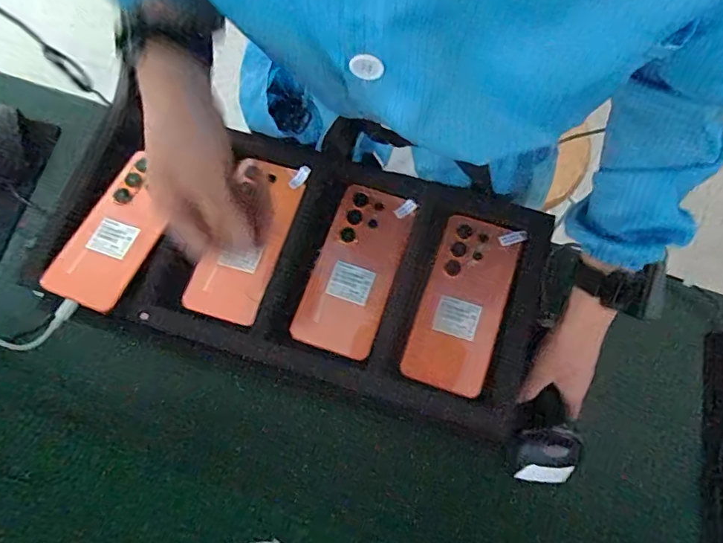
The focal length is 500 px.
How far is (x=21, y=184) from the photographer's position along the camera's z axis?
667mm

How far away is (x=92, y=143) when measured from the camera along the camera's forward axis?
73.9cm

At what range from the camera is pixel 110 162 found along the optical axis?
765mm

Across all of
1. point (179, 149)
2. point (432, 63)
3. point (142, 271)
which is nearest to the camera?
point (432, 63)

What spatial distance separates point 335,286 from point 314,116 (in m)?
0.164

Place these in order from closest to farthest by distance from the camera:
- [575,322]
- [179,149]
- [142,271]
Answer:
[179,149] < [575,322] < [142,271]

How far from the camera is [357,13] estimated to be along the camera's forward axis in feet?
0.854

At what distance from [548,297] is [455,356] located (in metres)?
0.409

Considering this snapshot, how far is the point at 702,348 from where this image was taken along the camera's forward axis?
552 millimetres

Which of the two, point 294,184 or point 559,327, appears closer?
point 559,327

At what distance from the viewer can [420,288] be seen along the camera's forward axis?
0.493m

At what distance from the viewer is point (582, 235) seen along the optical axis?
0.429m

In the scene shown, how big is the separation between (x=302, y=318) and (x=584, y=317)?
26.3cm

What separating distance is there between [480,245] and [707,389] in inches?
12.52

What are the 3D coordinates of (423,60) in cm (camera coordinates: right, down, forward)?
(3.6, -11.9, 27.8)

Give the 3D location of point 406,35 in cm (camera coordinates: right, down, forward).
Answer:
(2.5, -12.7, 26.6)

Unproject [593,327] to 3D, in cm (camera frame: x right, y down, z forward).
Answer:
(21.4, 5.1, 44.8)

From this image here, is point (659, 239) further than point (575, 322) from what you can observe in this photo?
No

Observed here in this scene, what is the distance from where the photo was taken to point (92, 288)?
49.5cm

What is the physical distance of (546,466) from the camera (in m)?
0.486

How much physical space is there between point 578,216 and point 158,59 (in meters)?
0.355

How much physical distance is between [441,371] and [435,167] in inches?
19.99

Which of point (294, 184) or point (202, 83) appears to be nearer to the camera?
point (202, 83)
